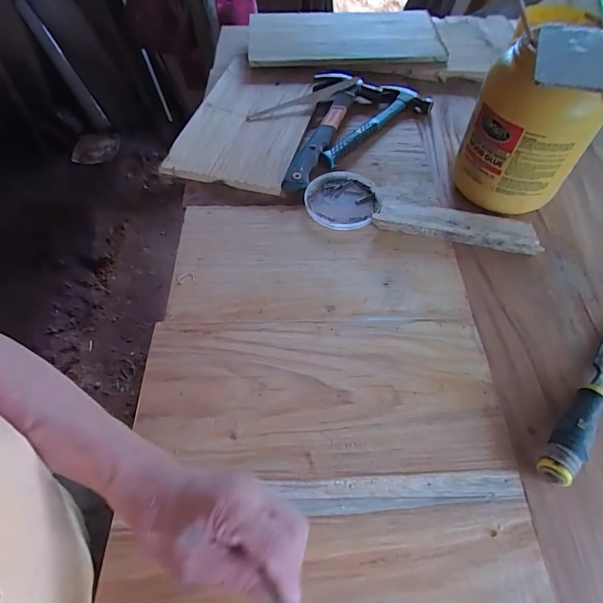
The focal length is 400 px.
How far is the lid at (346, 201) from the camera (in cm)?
64.1
